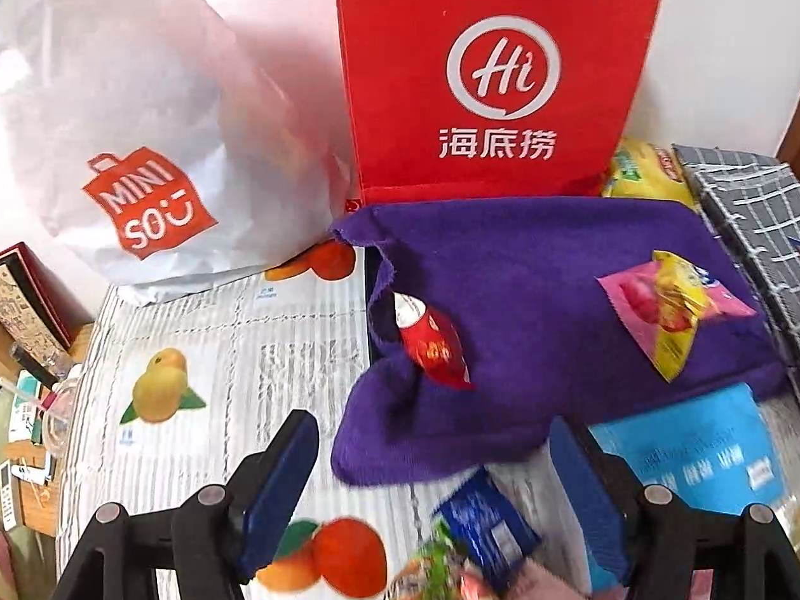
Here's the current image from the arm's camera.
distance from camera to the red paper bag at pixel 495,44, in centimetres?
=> 21.9 cm
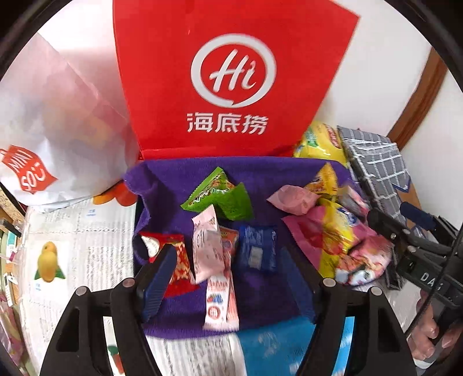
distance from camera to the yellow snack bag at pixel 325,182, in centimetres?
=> 22.4 cm
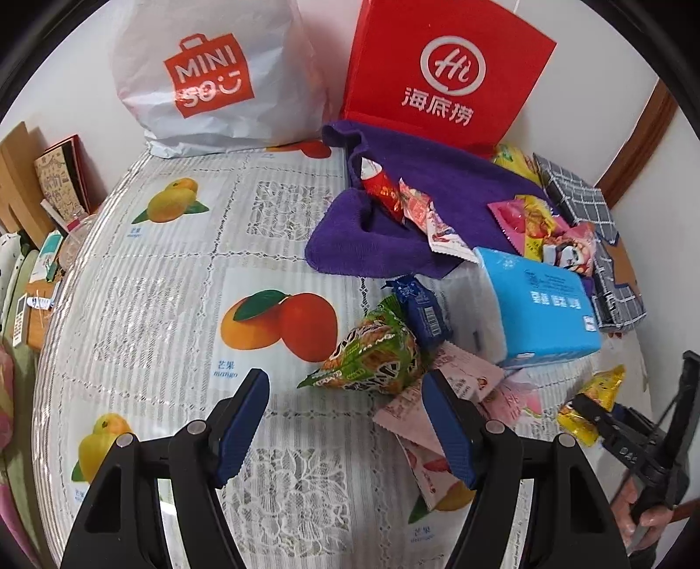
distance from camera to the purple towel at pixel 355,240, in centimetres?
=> 18.8 cm
